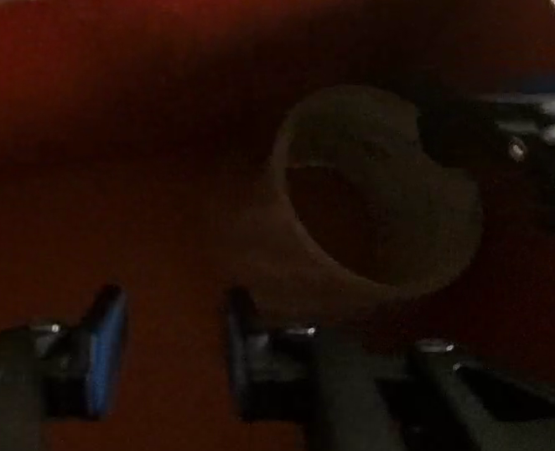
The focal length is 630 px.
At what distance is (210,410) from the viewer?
0.727 feet

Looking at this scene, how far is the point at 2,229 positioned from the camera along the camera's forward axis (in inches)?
8.82

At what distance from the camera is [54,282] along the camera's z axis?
224 mm

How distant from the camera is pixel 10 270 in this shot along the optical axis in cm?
22.1

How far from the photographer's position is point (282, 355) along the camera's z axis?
0.10 meters

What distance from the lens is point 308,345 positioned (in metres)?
0.10

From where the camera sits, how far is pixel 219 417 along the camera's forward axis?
0.22 meters

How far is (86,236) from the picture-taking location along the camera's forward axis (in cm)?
23.2

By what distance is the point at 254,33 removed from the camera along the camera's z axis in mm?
181
